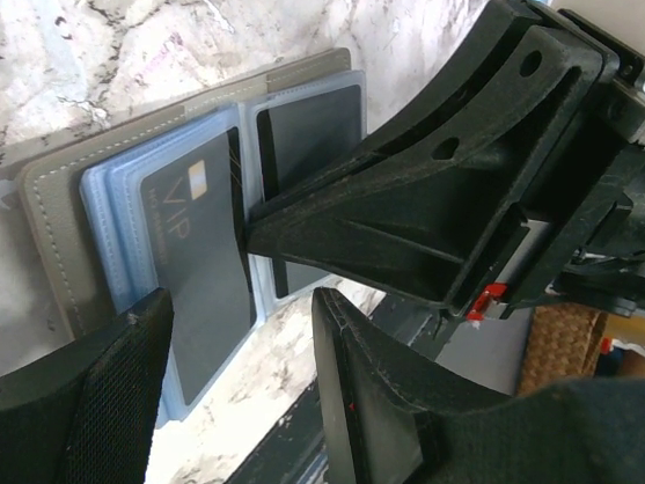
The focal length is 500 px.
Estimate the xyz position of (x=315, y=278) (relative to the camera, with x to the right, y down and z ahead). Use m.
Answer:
(-0.004, 0.017, 0.241)

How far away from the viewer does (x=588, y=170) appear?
0.160m

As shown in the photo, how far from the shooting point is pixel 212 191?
0.551 feet

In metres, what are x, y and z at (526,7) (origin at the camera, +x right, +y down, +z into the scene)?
(0.066, -0.077, 0.171)

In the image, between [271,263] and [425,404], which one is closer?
[425,404]

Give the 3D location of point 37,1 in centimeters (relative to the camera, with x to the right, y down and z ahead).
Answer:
(-7.1, -6.0, 11.6)

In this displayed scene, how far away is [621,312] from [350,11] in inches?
12.34

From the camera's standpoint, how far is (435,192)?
0.177m

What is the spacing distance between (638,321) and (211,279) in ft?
2.945

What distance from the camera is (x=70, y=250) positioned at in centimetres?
13.4

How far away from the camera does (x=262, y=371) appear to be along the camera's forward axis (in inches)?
9.49

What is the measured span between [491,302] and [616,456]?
16.0 centimetres

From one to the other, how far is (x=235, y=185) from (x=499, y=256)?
3.70 inches

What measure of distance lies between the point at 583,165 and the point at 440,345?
321 mm

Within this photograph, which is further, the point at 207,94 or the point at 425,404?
the point at 207,94

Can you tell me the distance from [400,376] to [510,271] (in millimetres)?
113

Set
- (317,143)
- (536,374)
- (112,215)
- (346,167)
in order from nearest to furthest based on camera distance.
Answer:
1. (112,215)
2. (346,167)
3. (317,143)
4. (536,374)

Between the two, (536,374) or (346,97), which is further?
(536,374)

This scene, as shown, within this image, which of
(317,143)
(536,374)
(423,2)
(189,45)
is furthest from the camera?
(536,374)

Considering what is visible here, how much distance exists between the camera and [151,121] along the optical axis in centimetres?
15.1

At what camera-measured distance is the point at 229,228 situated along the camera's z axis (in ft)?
0.596

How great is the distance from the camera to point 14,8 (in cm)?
11.2

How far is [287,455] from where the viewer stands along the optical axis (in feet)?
0.927
